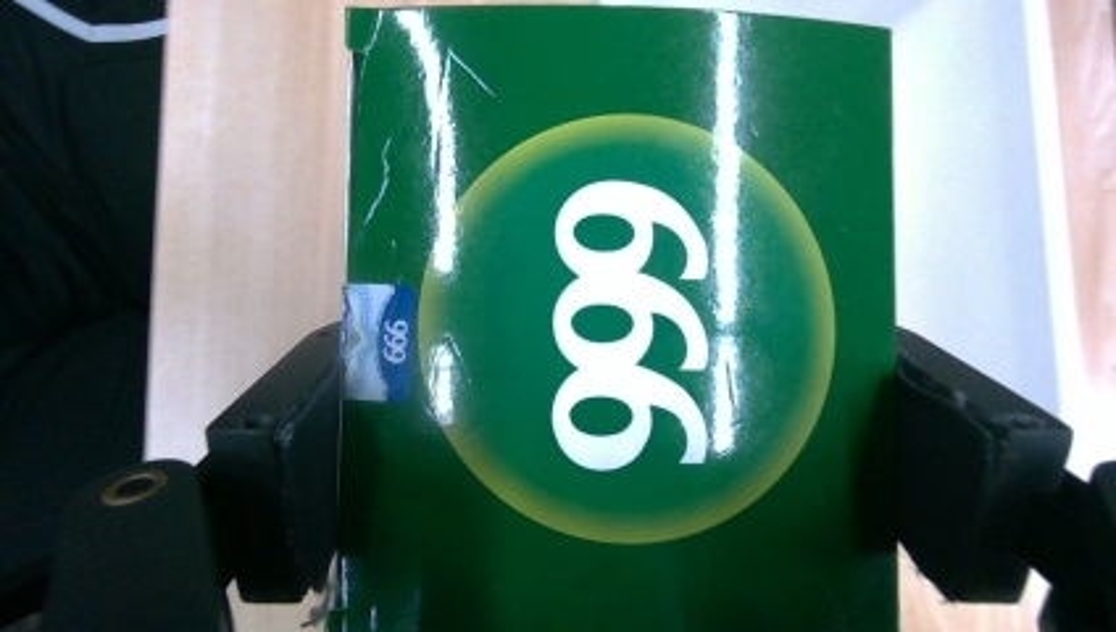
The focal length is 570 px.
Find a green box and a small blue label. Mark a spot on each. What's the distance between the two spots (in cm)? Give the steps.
Green box: pixel (617, 467), depth ~ 7.7 cm
Small blue label: pixel (382, 306), depth ~ 7.7 cm
Offset across the image ~ 3.8 cm
Depth offset = 7.7 - 7.7 = 0.0 cm
Straight-line distance = sqrt(offset across the image**2 + depth offset**2) = sqrt(3.8**2 + 0.0**2) = 3.8 cm
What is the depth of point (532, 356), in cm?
7.7
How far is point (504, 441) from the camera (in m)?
0.076
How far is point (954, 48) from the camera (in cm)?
37.4
